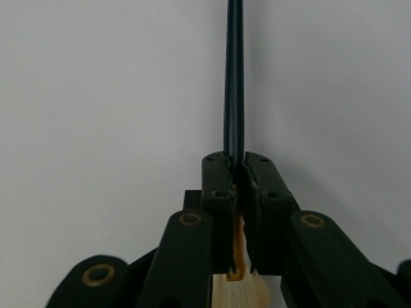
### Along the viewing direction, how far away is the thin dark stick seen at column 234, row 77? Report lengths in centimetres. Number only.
9.4

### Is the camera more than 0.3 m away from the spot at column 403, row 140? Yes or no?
No

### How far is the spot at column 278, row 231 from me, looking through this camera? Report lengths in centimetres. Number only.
7.3

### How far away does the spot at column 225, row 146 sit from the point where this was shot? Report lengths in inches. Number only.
3.9

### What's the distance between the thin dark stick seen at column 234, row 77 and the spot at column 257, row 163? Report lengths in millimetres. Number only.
30

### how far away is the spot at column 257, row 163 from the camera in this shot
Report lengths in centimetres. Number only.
9.2

